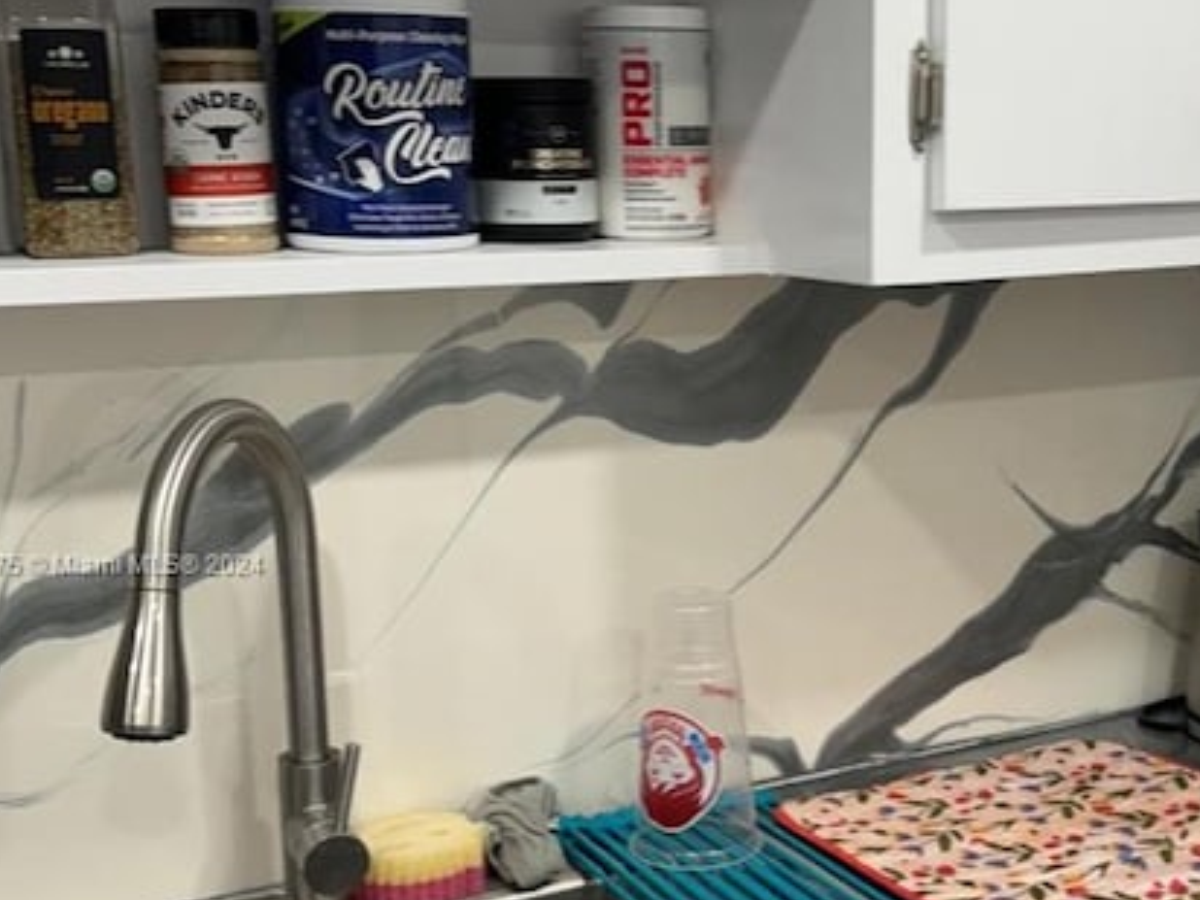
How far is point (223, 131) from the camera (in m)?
1.11
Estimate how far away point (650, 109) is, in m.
1.26
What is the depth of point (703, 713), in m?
1.40
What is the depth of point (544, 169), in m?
1.22
